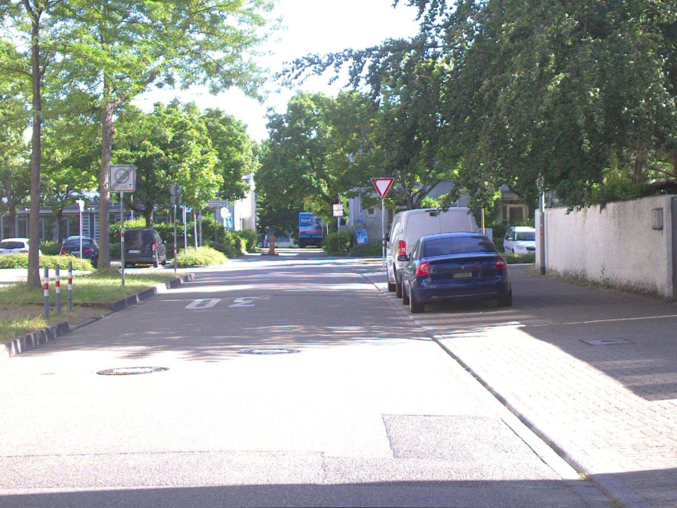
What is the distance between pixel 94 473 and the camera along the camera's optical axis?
30.1 ft

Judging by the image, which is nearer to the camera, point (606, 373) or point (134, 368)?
point (606, 373)

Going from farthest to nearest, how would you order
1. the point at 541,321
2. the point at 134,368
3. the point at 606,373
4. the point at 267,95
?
the point at 267,95 → the point at 541,321 → the point at 134,368 → the point at 606,373

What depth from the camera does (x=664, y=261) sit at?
26.1 m

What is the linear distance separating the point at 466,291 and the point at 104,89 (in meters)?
18.7

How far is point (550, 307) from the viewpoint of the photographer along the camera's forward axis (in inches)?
999

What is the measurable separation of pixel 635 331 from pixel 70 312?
35.5ft

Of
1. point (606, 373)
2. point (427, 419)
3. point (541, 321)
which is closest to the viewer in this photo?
point (427, 419)

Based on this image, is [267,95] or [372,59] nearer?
[372,59]

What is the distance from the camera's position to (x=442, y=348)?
18859mm

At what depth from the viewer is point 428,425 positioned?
1153 cm

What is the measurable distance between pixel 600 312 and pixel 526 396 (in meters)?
10.7

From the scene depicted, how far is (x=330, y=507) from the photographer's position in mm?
8033

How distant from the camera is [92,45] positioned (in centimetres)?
3372

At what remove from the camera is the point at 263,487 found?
869cm

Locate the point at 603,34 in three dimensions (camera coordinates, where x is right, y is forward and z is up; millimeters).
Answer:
(4247, 23213, 3496)

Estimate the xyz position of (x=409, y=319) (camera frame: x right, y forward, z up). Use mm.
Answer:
(1219, 24780, -1120)

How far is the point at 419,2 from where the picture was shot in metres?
23.5

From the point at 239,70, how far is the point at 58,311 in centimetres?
2093

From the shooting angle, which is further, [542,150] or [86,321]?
[86,321]

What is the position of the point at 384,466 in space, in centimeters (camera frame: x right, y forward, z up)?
(30, 953, -138)

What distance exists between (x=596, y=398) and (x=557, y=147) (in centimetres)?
1498

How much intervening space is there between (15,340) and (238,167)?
59866mm
